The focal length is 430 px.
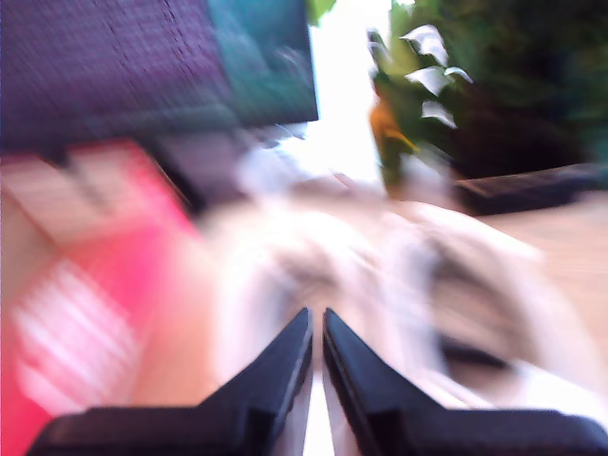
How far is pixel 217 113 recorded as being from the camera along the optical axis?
1.531ft

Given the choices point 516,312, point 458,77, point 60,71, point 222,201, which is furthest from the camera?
point 222,201

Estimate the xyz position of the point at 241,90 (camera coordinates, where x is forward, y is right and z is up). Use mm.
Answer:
(449, -70, 143)

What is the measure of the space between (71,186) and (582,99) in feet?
1.75

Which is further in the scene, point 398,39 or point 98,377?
point 398,39

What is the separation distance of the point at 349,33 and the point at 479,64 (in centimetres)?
15.3

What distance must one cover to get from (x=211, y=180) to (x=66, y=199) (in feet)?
0.68

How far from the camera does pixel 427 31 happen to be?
395mm

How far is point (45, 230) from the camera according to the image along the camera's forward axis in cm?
54.0

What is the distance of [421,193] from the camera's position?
1.707 feet

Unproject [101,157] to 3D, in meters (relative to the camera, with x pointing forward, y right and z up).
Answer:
(0.531, -0.255, 0.087)

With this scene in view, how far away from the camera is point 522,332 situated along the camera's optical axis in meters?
0.30

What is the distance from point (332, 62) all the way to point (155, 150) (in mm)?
227

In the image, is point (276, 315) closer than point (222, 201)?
Yes

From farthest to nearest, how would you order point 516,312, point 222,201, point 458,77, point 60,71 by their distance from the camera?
1. point 222,201
2. point 60,71
3. point 458,77
4. point 516,312

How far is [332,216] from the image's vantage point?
537mm

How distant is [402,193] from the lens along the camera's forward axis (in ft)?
1.75

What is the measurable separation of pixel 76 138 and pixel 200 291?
256mm

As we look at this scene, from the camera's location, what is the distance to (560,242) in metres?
0.40

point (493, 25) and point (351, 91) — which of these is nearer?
point (493, 25)

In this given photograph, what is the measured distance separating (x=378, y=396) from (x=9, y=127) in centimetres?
62.9

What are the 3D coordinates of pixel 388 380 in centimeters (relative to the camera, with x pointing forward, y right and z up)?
(8.8, 1.6, -3.1)

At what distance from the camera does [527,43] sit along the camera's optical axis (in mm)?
365
